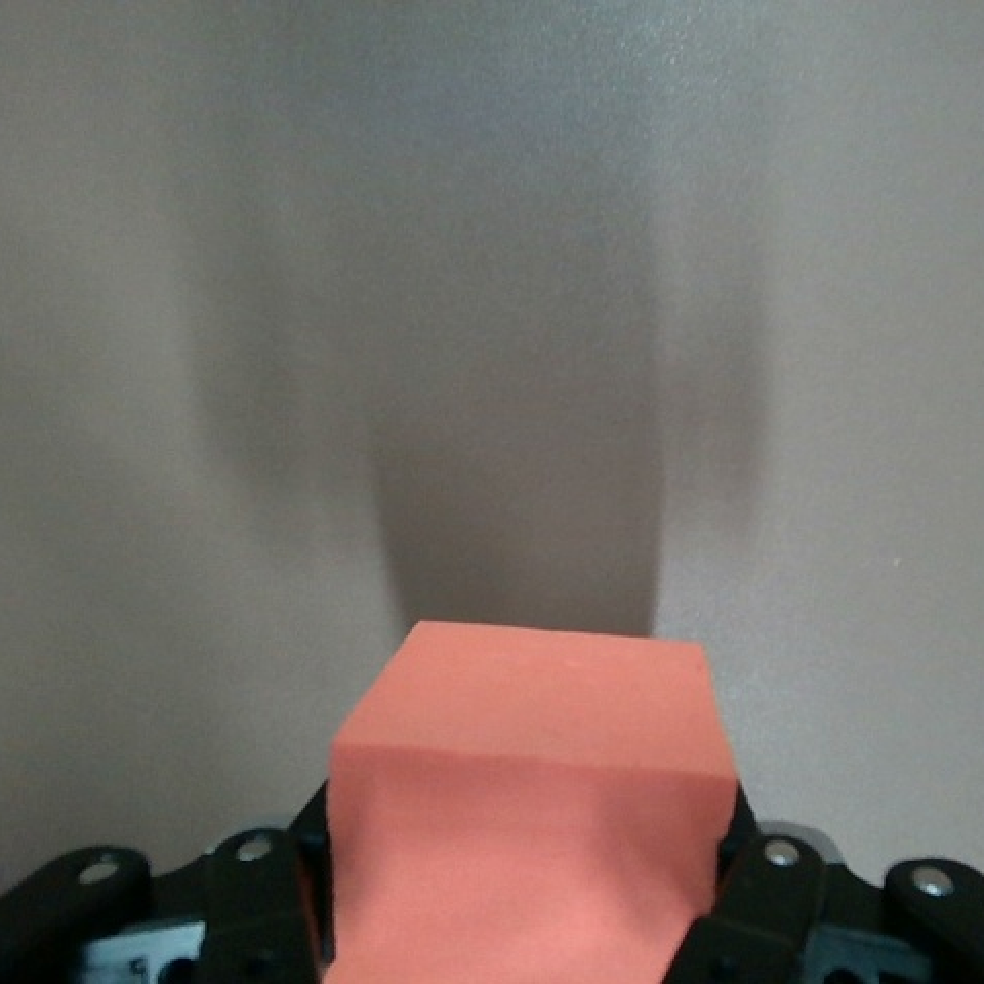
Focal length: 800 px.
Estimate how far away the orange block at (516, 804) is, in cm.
12.3
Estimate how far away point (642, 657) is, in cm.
16.6
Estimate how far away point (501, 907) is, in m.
0.120
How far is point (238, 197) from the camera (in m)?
0.197
